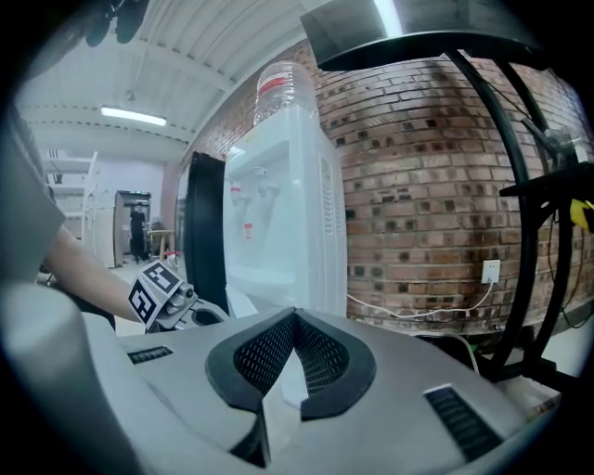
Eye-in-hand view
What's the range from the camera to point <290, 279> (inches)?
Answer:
~10.8 in
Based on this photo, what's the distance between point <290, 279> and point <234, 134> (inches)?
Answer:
~60.8 in
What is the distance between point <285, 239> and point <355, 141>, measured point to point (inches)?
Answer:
~24.7 in
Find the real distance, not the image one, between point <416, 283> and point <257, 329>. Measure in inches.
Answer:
~25.7 in
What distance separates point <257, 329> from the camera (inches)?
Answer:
~2.9 in
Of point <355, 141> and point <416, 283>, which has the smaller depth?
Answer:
Point <416, 283>
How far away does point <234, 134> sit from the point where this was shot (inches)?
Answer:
~45.5 in
